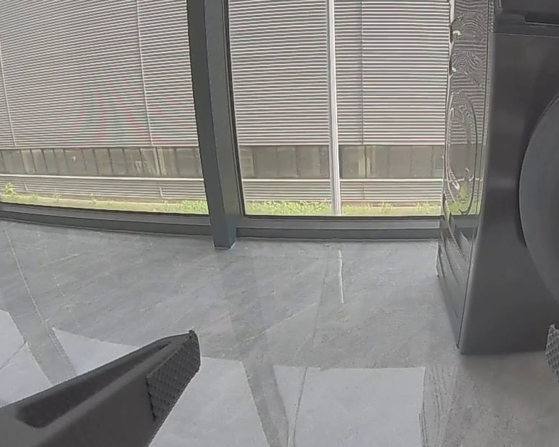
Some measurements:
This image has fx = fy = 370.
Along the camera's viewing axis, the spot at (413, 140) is 1.2 meters out.
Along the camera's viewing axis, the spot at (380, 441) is 0.6 meters out.
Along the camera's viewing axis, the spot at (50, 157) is 1.6 meters out.
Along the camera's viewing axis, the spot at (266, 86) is 1.2 meters out.
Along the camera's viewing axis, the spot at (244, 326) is 1.0 meters out.
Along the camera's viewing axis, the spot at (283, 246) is 1.4 meters out.
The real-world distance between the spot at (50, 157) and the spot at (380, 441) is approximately 1.7 meters.
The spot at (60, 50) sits 1.3 meters from the camera.
